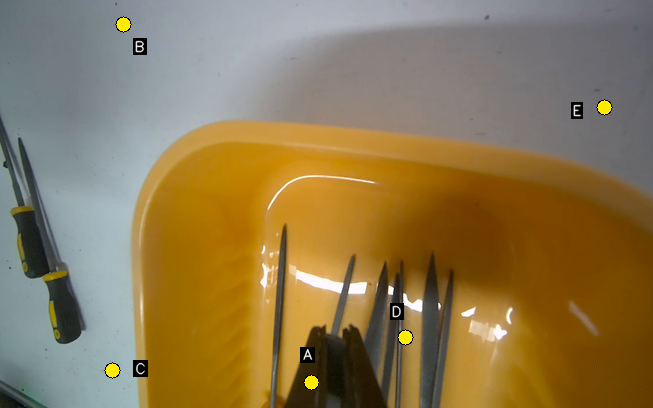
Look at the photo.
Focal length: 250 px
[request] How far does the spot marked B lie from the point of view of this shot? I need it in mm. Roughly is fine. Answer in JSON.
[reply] {"value_mm": 159}
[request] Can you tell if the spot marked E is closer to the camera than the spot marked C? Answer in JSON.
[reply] {"value": true}
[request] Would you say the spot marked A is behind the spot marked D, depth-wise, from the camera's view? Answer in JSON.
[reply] {"value": false}
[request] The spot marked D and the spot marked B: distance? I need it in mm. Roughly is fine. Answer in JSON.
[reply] {"value_mm": 247}
